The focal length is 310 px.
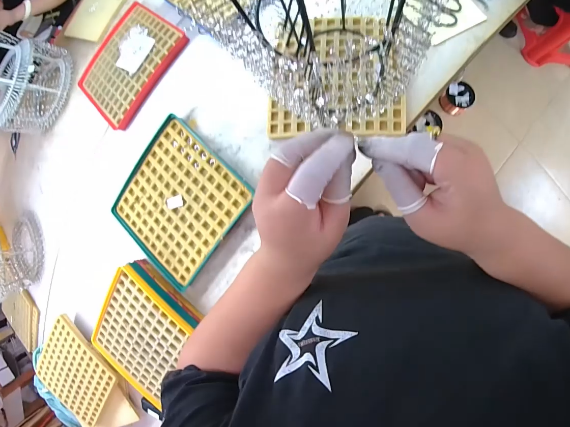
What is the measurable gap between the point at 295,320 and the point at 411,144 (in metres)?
0.159

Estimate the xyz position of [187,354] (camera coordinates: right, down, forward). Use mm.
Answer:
(-113, 146, 303)

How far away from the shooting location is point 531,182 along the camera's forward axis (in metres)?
1.099

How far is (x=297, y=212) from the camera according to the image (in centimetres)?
19.3

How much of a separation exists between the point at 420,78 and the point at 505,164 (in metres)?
0.931

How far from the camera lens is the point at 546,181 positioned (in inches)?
42.58

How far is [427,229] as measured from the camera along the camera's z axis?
197 millimetres

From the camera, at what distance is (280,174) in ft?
0.664

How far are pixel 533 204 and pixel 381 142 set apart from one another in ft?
4.588

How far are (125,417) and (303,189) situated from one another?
92.0 centimetres

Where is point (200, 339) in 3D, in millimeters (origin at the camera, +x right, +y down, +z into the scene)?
(-92, 125, 297)

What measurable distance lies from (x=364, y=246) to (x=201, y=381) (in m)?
0.226

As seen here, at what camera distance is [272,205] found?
20.1 centimetres

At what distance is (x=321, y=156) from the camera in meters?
0.188

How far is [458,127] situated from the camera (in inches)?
47.44

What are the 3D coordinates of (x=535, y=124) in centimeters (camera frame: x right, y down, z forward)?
(113.5, -46.9, 107.9)

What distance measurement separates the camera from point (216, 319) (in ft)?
0.949
